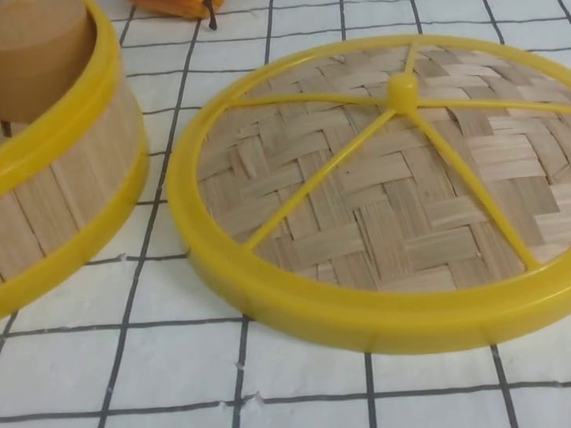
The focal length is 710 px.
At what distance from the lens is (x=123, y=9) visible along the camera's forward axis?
1.690 ft

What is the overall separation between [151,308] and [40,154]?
0.073m

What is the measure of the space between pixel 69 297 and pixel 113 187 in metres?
0.053

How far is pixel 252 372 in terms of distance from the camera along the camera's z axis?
264 millimetres

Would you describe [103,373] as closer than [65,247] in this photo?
Yes

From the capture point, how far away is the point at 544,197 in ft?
0.930

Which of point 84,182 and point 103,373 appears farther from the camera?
point 84,182

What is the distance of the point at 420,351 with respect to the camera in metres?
0.258

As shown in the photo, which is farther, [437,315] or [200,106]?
[200,106]

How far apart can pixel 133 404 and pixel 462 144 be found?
169mm

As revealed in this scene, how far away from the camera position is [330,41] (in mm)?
447

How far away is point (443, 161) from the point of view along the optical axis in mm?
296

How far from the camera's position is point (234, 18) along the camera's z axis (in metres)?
0.487

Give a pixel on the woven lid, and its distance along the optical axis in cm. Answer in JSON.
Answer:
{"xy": [409, 187], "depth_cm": 28.9}

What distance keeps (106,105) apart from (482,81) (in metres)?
0.175

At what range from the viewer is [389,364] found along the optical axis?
10.16 inches

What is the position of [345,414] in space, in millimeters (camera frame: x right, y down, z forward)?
(21, 69, 245)

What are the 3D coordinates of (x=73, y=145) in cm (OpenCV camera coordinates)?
(-8.4, -2.7, 29.7)
